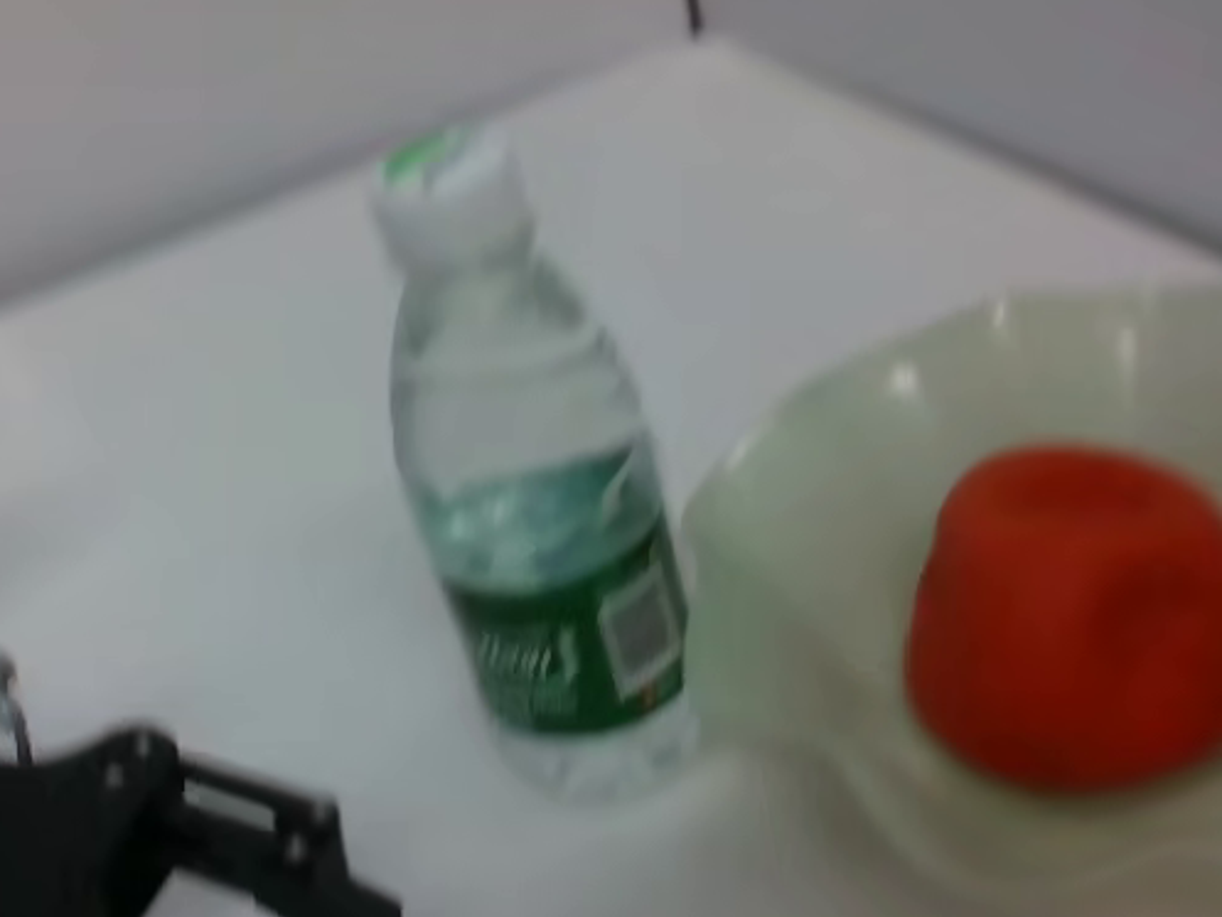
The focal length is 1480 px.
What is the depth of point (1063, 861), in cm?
34.0
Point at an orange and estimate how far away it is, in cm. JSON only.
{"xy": [1065, 618], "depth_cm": 32.7}
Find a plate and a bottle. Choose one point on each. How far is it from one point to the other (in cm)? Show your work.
Plate: pixel (807, 559), depth ≈ 40.2 cm
Bottle: pixel (539, 569), depth ≈ 33.6 cm
Gap in the image plane ≈ 7.6 cm
Depth gap = 40.2 − 33.6 = 6.6 cm
Straight-line distance = √(gap in the image plane² + depth gap²) = √(7.6² + 6.6²) = 10.1 cm
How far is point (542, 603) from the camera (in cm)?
34.1
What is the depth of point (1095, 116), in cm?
55.6
